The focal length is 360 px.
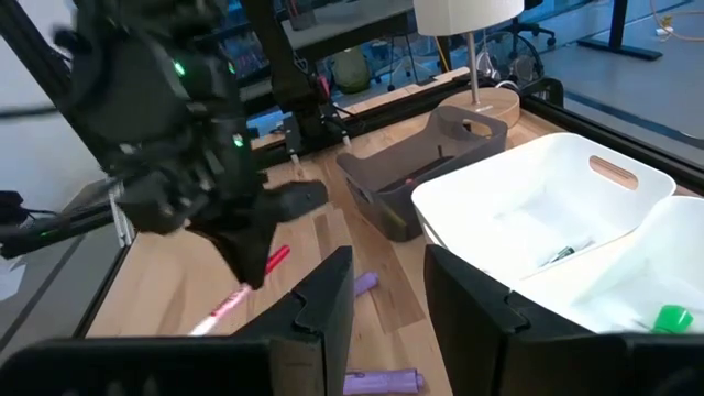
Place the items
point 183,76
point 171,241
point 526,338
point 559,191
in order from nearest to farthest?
1. point 526,338
2. point 183,76
3. point 559,191
4. point 171,241

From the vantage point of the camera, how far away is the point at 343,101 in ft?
11.218

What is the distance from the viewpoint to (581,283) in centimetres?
29.9

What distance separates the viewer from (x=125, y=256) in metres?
0.577

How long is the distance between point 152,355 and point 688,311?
1.167 ft

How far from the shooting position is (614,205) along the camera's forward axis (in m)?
0.352

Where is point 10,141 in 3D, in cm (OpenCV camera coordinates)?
(-253.8, -41.6, 258.1)

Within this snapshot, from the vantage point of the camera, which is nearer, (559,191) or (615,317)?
(615,317)

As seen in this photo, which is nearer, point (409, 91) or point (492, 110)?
point (492, 110)

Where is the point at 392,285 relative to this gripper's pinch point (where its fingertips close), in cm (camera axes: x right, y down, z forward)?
(2.5, 7.5, 27.5)

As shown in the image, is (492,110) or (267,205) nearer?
(267,205)

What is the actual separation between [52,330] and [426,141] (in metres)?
0.581

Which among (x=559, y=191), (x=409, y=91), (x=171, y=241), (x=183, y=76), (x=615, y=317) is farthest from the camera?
(x=409, y=91)

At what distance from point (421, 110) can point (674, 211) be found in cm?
49.7

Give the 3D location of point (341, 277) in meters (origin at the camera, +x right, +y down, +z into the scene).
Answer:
(-0.004, 0.018, 0.082)

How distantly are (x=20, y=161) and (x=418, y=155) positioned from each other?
333.6cm

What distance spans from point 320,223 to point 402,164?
150mm

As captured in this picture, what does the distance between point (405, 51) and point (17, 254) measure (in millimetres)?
3385

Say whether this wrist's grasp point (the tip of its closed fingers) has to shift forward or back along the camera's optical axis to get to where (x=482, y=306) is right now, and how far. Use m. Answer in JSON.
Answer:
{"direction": "back", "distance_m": 0.041}

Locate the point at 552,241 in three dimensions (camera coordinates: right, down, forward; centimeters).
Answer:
(20.1, 4.5, 37.0)

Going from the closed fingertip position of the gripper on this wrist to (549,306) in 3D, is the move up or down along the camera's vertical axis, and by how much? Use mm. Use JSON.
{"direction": "down", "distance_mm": 73}

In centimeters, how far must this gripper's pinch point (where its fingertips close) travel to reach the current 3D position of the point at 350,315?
2.3

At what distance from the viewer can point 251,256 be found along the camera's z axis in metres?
0.310

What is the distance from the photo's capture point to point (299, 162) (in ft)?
2.259

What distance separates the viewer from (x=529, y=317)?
6.3cm

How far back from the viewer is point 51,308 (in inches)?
20.33

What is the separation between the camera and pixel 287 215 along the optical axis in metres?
0.259
